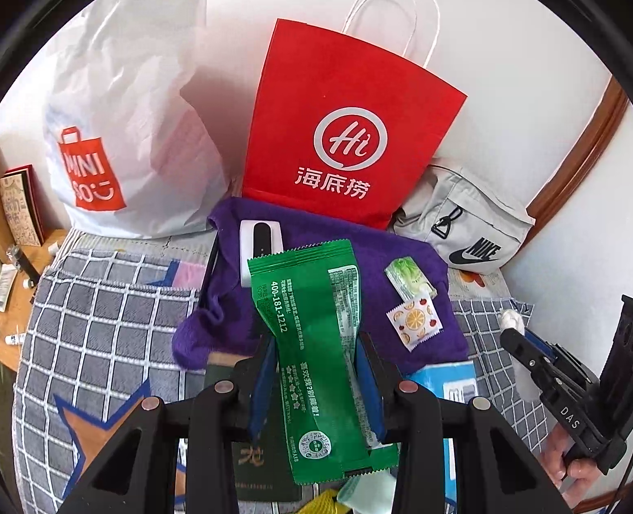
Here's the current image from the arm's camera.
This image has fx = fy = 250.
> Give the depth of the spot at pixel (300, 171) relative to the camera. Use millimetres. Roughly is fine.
299
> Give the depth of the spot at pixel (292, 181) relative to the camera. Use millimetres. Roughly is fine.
311
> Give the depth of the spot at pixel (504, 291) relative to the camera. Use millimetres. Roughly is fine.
485
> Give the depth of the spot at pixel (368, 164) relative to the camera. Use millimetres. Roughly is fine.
293
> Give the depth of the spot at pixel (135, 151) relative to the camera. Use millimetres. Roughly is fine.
158
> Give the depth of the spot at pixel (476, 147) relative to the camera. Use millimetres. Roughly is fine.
394
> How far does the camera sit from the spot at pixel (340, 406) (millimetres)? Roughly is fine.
102
